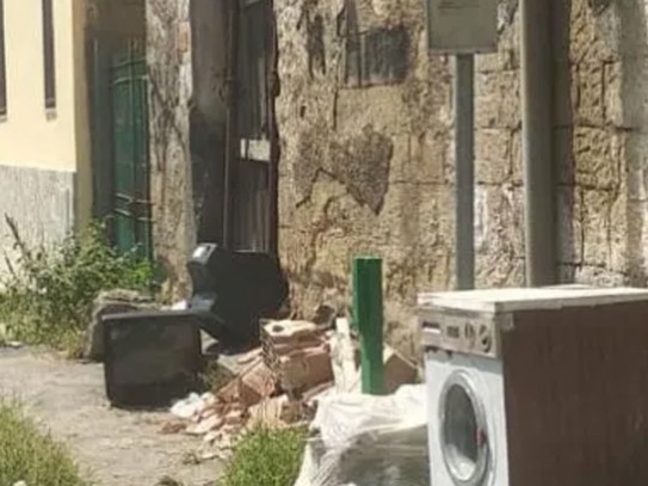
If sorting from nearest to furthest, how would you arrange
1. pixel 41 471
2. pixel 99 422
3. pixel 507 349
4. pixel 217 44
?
pixel 507 349 → pixel 41 471 → pixel 99 422 → pixel 217 44

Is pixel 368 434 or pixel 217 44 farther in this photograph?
pixel 217 44

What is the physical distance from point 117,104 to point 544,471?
32.3ft

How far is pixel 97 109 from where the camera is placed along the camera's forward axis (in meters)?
14.7

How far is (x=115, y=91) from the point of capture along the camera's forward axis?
1429cm

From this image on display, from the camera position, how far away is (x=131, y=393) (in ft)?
30.7

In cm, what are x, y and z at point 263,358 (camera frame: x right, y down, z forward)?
(-31, 59, 877)

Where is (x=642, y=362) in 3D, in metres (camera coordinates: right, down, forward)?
(0.93, 0.35, 5.06)

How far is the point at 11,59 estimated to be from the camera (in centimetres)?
1923

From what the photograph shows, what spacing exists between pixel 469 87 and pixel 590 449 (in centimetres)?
152

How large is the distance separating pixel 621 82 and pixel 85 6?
9410mm

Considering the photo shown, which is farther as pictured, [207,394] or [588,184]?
[207,394]

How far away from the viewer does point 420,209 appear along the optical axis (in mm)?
7438

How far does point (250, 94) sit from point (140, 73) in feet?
7.89

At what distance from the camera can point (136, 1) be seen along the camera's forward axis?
14.4 m

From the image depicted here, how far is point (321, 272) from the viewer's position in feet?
29.4

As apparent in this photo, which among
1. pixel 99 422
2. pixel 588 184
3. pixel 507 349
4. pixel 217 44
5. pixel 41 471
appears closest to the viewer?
pixel 507 349

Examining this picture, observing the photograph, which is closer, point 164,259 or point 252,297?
point 252,297

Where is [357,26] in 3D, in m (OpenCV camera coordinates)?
(0.16, -1.01, 8.08)

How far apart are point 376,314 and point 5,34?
1348 cm

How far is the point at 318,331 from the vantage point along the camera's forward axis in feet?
28.3

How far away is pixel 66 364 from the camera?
1106cm

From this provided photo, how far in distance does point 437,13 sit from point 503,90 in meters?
0.65
